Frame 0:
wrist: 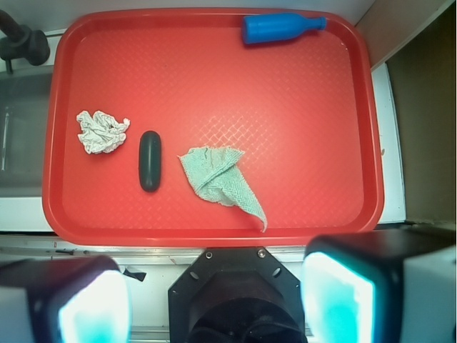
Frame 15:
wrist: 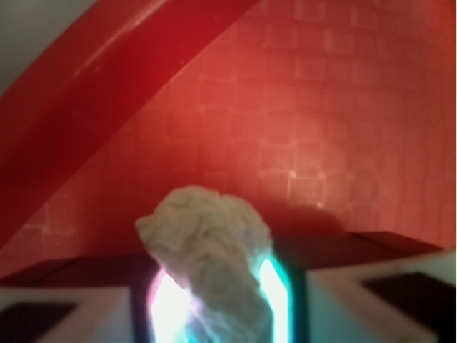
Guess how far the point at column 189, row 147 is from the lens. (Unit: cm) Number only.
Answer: 6.8
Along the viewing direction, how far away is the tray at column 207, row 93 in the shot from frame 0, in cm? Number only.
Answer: 29.6
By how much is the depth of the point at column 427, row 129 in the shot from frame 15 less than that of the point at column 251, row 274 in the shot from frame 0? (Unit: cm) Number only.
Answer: 17.2
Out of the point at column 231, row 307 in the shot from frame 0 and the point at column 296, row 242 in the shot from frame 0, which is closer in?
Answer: point at column 231, row 307 in the shot from frame 0
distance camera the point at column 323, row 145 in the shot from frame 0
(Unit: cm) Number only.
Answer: 29.4
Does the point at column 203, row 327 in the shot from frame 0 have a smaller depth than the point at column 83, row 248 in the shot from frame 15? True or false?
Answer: false
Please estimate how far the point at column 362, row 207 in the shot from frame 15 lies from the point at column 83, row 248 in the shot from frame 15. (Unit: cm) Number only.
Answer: 8.7
